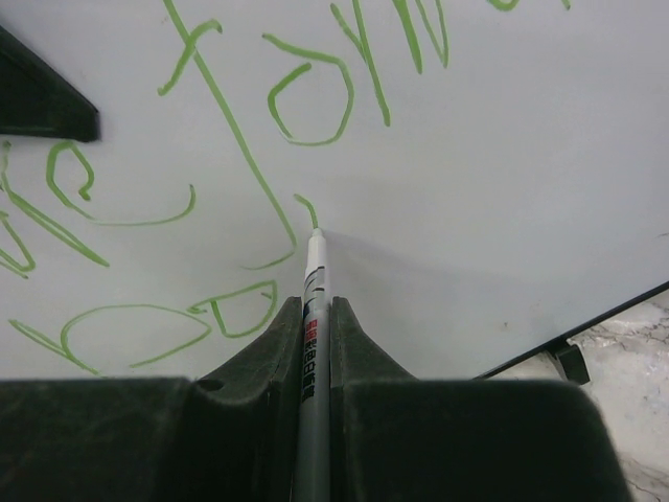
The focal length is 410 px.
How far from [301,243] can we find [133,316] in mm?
91

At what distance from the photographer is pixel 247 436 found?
1.89 inches

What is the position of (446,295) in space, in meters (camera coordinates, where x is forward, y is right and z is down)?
(0.222, 0.059, 0.023)

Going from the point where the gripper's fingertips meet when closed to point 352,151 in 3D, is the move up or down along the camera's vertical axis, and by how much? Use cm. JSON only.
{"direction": "up", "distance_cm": 6.2}

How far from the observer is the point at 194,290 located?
0.646 ft

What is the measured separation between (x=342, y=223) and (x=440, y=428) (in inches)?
6.25

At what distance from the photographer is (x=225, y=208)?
0.176 metres

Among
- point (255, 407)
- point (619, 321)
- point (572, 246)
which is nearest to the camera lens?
point (255, 407)

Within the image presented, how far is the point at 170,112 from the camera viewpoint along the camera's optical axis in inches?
5.96

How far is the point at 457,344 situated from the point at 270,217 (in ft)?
0.455

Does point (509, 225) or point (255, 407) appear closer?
point (255, 407)

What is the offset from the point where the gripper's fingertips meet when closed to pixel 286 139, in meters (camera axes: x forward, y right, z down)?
(0.015, -0.014, -0.065)

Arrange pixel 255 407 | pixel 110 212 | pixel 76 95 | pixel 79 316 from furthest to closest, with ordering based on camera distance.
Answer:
pixel 79 316
pixel 110 212
pixel 76 95
pixel 255 407

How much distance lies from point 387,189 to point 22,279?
16.6 centimetres

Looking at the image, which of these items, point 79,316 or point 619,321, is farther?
point 619,321

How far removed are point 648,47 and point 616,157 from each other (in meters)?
0.047

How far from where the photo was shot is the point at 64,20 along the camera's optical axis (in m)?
0.131

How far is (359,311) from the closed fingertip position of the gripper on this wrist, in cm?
7.3

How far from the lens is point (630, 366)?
0.258 metres

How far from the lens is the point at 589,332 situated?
0.880 feet

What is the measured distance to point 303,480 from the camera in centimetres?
8.0

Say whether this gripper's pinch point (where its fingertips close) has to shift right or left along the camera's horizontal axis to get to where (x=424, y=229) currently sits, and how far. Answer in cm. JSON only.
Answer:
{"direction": "right", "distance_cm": 4.8}

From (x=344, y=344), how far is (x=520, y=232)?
14.5cm

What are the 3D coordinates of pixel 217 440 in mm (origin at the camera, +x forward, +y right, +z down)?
(37, -11, 17)

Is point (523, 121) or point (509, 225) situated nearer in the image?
point (523, 121)

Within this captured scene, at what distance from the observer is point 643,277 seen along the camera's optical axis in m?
0.239

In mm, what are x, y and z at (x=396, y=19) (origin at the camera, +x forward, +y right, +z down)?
(146, 21, -84)
